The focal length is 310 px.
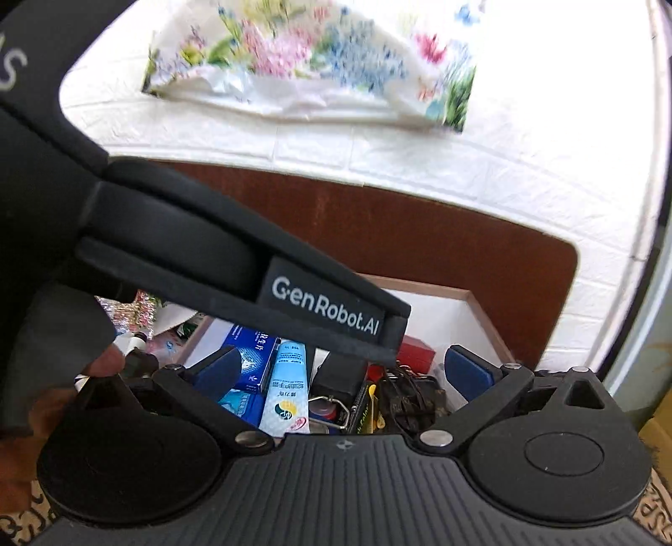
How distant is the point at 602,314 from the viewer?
48.6cm

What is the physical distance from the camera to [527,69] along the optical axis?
0.345 metres

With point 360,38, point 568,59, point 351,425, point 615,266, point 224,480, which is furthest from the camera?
point 615,266

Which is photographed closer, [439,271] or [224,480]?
[224,480]

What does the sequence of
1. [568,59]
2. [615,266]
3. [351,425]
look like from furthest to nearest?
[615,266] → [568,59] → [351,425]

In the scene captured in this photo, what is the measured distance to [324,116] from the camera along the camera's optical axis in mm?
363

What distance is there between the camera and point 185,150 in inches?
15.34

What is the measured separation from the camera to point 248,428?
0.199ft

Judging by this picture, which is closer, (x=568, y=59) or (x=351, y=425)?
(x=351, y=425)

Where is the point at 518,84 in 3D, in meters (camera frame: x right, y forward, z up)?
(0.259, 0.355, 0.280)

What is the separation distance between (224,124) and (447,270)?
1.208ft

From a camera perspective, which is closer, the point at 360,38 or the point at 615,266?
the point at 360,38

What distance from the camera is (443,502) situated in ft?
0.128

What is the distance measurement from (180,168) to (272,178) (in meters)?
0.138

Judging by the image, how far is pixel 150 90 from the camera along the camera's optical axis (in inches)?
12.70

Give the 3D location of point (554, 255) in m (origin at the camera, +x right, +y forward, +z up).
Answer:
(0.316, 0.398, 0.025)

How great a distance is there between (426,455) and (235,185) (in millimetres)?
397

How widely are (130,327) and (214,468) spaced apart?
1.204 ft

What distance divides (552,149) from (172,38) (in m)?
0.575

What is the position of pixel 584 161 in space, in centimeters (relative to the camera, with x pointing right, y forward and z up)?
(40.1, 38.9, 18.6)

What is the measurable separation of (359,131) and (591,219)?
0.425 m

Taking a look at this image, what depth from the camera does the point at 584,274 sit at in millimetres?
456

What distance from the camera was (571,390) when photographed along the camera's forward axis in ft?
0.225
